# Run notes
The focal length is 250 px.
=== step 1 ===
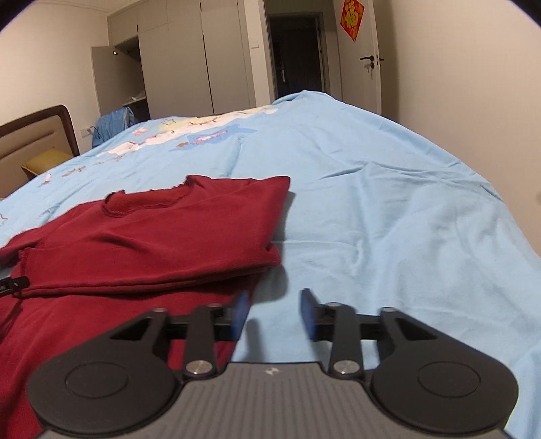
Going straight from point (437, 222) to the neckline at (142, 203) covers 396 millimetres.
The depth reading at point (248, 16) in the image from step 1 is 1967 millimetres.
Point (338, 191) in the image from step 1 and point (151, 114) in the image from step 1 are 3063 millimetres apart.
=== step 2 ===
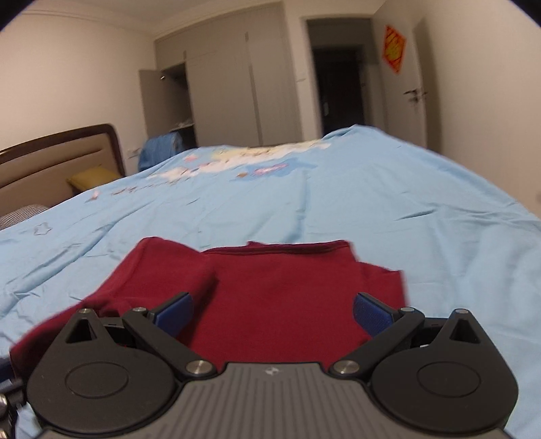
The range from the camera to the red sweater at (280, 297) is 218 millimetres.
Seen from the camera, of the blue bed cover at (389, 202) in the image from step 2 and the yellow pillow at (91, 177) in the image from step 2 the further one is the yellow pillow.
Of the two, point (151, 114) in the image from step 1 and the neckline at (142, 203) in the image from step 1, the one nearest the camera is the neckline at (142, 203) in the image from step 1.
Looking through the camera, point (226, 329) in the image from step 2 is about 190 millimetres away.
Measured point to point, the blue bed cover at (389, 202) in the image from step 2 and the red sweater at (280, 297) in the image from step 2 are 266 millimetres apart.
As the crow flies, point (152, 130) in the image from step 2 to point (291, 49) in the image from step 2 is 1931 millimetres.
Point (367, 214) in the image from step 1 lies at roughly 272 millimetres from the camera.
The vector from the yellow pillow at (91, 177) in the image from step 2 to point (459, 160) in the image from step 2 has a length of 2966 millimetres.
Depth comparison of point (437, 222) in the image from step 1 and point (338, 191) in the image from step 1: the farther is point (338, 191) in the image from step 1.
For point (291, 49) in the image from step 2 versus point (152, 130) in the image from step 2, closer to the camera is point (291, 49) in the image from step 2.
